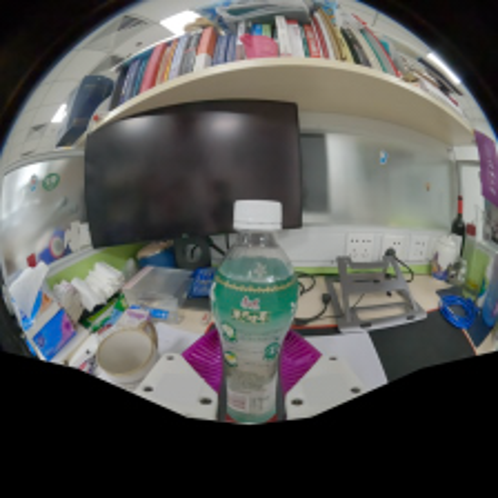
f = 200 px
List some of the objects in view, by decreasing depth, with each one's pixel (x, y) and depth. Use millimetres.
1. white power outlet: [359, 245], 474 mm
2. gray metal laptop stand: [385, 274], 460 mm
3. white power outlet: [399, 243], 446 mm
4. black monitor: [165, 172], 381 mm
5. white paper sheet: [170, 339], 311 mm
6. white paper sheet: [359, 350], 249 mm

